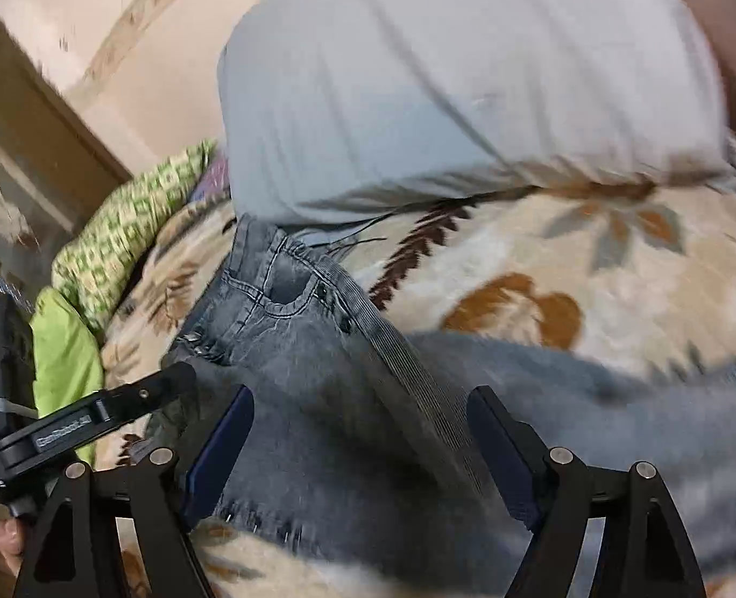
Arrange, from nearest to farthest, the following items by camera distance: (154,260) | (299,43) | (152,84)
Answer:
(299,43), (154,260), (152,84)

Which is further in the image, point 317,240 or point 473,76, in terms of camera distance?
point 317,240

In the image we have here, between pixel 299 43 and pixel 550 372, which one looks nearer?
pixel 550 372

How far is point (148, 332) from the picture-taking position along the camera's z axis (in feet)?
1.569

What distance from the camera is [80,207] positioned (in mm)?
751

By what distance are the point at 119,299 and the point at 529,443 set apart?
76.8cm

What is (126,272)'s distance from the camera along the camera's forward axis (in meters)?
0.568

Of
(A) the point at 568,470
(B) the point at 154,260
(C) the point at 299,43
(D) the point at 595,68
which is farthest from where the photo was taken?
(B) the point at 154,260

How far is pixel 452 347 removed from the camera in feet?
0.749

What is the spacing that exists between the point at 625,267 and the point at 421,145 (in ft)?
0.721

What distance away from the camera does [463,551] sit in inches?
5.84

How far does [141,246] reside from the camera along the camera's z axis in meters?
0.578

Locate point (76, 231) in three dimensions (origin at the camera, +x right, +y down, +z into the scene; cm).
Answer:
(-94.1, -22.1, 75.1)

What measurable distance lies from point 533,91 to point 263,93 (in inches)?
12.16

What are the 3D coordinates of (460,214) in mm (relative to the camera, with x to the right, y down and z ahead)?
(100, -90, 340)

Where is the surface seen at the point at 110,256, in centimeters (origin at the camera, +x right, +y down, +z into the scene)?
(-52.8, -8.9, 53.1)

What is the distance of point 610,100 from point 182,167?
741 millimetres

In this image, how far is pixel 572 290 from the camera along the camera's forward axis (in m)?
0.244

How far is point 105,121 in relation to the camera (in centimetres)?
75.1

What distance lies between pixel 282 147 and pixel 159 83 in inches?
29.74

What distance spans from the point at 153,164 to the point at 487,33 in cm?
116.2

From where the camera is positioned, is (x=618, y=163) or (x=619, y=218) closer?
(x=618, y=163)

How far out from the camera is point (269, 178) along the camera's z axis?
0.367 m
